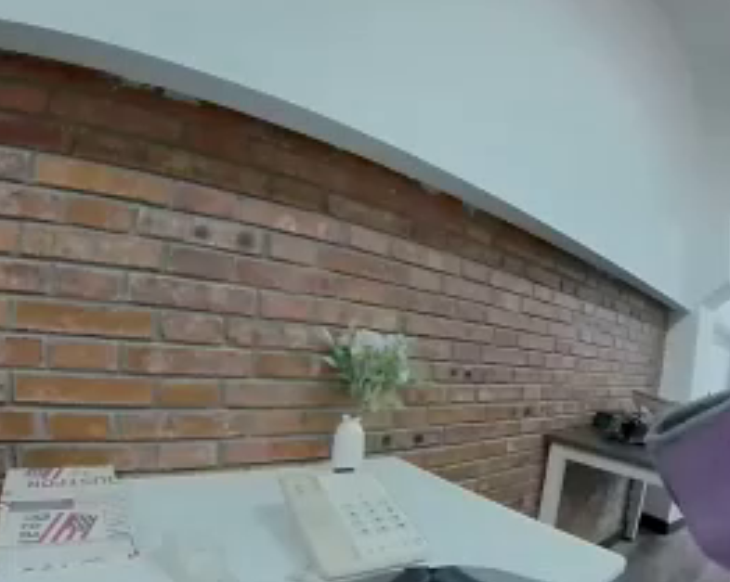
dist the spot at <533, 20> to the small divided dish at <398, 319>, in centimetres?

Not in the image.

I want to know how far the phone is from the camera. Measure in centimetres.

51.9

